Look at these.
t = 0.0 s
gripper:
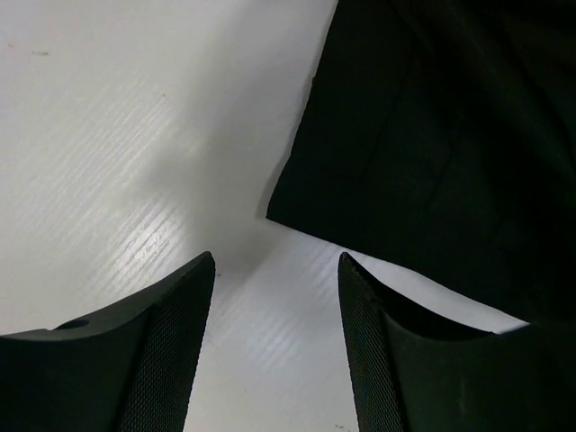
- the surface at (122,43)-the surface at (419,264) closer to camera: The surface at (122,43).
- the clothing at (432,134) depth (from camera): 18.3 cm.
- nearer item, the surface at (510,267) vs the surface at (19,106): The surface at (19,106).
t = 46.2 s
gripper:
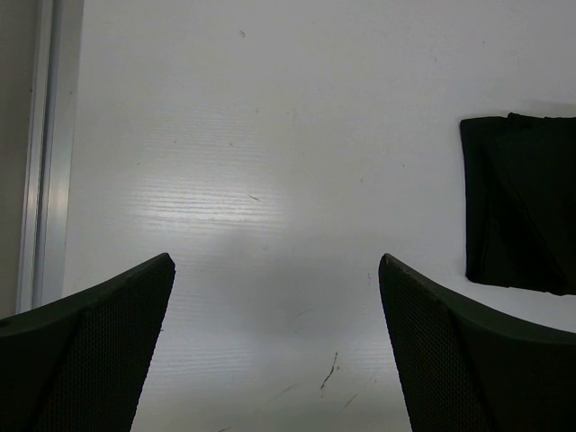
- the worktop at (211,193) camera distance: 35.0 cm.
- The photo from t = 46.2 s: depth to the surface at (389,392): 37.1 cm.
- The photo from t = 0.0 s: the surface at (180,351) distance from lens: 10.3 cm.
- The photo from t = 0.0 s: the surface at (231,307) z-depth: 18.9 cm.
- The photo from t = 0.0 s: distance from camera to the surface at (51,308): 17.5 cm.
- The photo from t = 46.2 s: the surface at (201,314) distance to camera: 34.5 cm.
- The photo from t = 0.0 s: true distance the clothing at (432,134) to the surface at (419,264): 7.1 cm.
